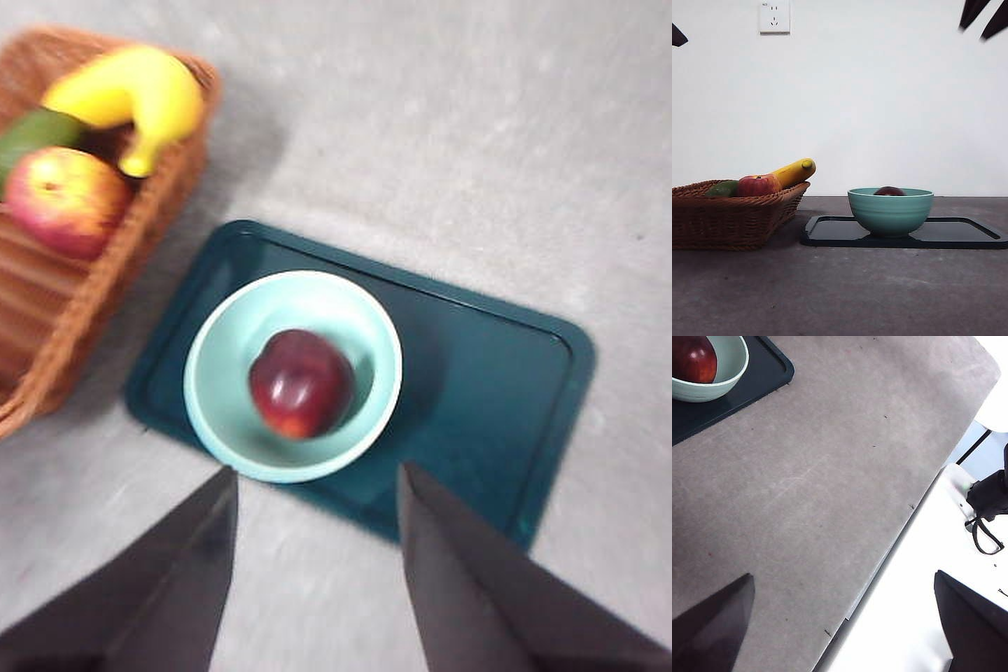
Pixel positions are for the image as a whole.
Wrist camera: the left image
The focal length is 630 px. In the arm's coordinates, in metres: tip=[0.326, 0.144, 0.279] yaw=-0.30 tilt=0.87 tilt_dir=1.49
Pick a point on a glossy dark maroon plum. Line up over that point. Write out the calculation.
Glossy dark maroon plum: pixel (301, 382)
Spot straight below the gripper: (425, 600)
Gap right in the picture: about -0.052 m
Gap up in the picture: about 0.101 m
Picture right, in the arm's axes = (cos(yaw), sin(yaw)) = (cos(-0.30), sin(-0.30)) = (0.955, -0.296)
Picture up, in the arm's axes = (-sin(yaw), cos(yaw)) = (0.296, 0.955)
Move = gap right * picture right + gap up * picture up = -0.052 * (0.955, -0.296) + 0.101 * (0.296, 0.955) = (-0.020, 0.112) m
New position = tip + move = (0.326, 0.144) + (-0.020, 0.112) = (0.306, 0.256) m
Length of the move = sqrt((-0.020)^2 + 0.112^2) = 0.114 m
Lined up before the move (within 0.02 m)? 0.114 >= 0.02, so no
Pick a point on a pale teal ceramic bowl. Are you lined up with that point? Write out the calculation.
Pale teal ceramic bowl: pixel (223, 406)
Spot straight below the gripper: (425, 600)
Gap right in the picture: about -0.105 m
Gap up in the picture: about 0.099 m
Picture right, in the arm's axes = (cos(yaw), sin(yaw)) = (cos(-0.30), sin(-0.30)) = (0.955, -0.296)
Picture up, in the arm's axes = (-sin(yaw), cos(yaw)) = (0.296, 0.955)
Move = gap right * picture right + gap up * picture up = -0.105 * (0.955, -0.296) + 0.099 * (0.296, 0.955) = (-0.071, 0.126) m
New position = tip + move = (0.326, 0.144) + (-0.071, 0.126) = (0.255, 0.270) m
Length of the move = sqrt((-0.071)^2 + 0.126^2) = 0.145 m
Lined up (within 0.02 m)? 0.145 >= 0.02, so no
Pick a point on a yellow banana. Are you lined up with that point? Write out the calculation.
Yellow banana: pixel (129, 94)
Spot straight below the gripper: (425, 600)
Gap right in the picture: about -0.166 m
Gap up in the picture: about 0.304 m
Picture right, in the arm's axes = (cos(yaw), sin(yaw)) = (cos(-0.30), sin(-0.30)) = (0.955, -0.296)
Picture up, in the arm's axes = (-sin(yaw), cos(yaw)) = (0.296, 0.955)
Move = gap right * picture right + gap up * picture up = -0.166 * (0.955, -0.296) + 0.304 * (0.296, 0.955) = (-0.069, 0.339) m
New position = tip + move = (0.326, 0.144) + (-0.069, 0.339) = (0.257, 0.483) m
Length of the move = sqrt((-0.069)^2 + 0.339^2) = 0.346 m
Lined up (within 0.02 m)? 0.346 >= 0.02, so no
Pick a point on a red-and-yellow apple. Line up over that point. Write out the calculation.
Red-and-yellow apple: pixel (67, 201)
Spot straight below the gripper: (425, 600)
Gap right in the picture: about -0.201 m
Gap up in the picture: about 0.227 m
Picture right, in the arm's axes = (cos(yaw), sin(yaw)) = (cos(-0.30), sin(-0.30)) = (0.955, -0.296)
Picture up, in the arm's axes = (-sin(yaw), cos(yaw)) = (0.296, 0.955)
Move = gap right * picture right + gap up * picture up = -0.201 * (0.955, -0.296) + 0.227 * (0.296, 0.955) = (-0.125, 0.276) m
New position = tip + move = (0.326, 0.144) + (-0.125, 0.276) = (0.201, 0.420) m
Length of the move = sqrt((-0.125)^2 + 0.276^2) = 0.303 m
Lined up before the move (within 0.02 m)? 0.303 >= 0.02, so no
